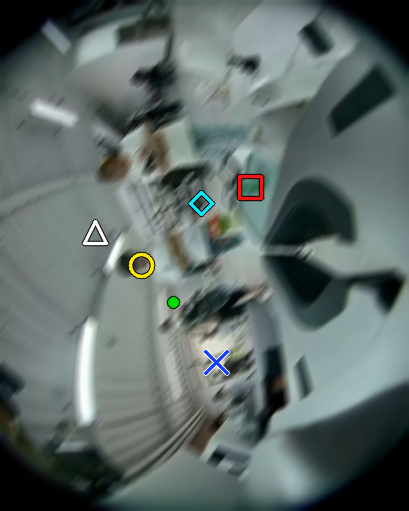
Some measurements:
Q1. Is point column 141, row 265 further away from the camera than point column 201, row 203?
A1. No.

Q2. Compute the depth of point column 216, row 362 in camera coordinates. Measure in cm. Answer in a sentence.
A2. As far as I can tell, point column 216, row 362 is 337 centimetres from the camera.

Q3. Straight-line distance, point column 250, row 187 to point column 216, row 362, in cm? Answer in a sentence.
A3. The distance separating point column 250, row 187 and point column 216, row 362 is roughly 507 centimetres.

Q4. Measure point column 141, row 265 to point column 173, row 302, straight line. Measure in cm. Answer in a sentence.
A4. As the crow flies, point column 141, row 265 to point column 173, row 302 is 416 centimetres.

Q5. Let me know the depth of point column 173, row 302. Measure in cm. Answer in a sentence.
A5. The camera sees point column 173, row 302 at a depth of 464 centimetres.

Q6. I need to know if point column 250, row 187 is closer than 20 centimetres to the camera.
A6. No.

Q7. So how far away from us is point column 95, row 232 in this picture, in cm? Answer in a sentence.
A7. In camera coordinates, point column 95, row 232 has a depth of 209 centimetres.

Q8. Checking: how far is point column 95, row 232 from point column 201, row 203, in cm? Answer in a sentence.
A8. The actual distance between point column 95, row 232 and point column 201, row 203 is close to 298 centimetres.

